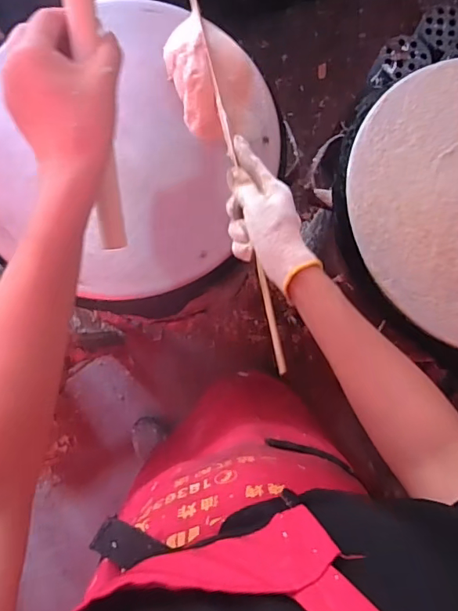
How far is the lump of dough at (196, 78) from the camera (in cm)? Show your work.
Endpoints: (187, 17), (213, 142)
Real size: about 15.2 cm
Apparent size = sqrt((213 - 187)^2 + (142 - 17)^2) = 128 px
Focal length: about 480 px
Distance = focal length * real size / apparent size = 480 * 15.2 / 128 = 57.0 cm
